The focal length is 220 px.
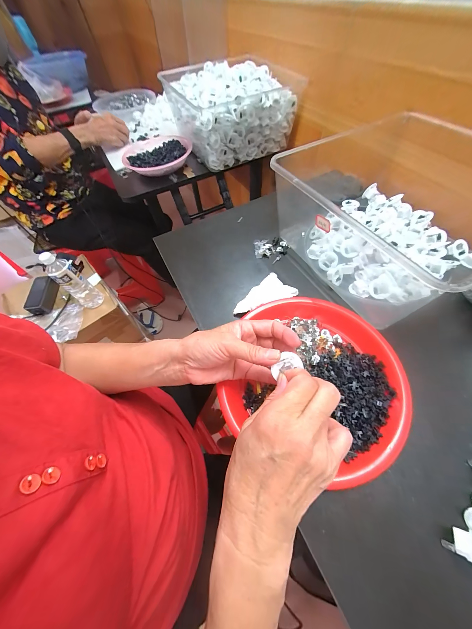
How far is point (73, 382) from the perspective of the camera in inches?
9.92

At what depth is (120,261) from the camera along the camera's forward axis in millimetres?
936

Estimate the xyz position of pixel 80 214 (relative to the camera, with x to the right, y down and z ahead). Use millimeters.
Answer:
(-552, -355, 782)

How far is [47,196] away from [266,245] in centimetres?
81.1

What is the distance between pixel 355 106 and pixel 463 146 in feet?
0.858

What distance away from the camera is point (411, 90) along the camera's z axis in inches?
15.66

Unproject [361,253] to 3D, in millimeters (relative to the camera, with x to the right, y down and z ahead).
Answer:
(224, -110, 392)

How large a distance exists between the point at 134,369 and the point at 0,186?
892 millimetres

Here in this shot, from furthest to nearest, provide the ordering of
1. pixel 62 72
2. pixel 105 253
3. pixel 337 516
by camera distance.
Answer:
pixel 105 253 > pixel 62 72 > pixel 337 516

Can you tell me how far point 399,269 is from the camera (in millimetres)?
369

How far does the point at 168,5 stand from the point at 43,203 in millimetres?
686

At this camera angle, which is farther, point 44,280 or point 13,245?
point 13,245

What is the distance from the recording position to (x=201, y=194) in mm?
1398

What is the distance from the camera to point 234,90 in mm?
510

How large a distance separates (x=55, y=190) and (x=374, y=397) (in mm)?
1085

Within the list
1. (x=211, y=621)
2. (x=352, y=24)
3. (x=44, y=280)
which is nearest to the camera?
(x=211, y=621)

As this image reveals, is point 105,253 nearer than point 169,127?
No

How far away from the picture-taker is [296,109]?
0.568m

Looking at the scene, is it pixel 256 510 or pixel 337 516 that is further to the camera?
pixel 337 516

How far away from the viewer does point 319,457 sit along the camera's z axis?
6.23 inches

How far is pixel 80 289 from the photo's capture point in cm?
68.8

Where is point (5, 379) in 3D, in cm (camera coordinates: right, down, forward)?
(-20.5, 5.8, 19.5)

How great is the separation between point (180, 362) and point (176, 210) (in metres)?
0.646
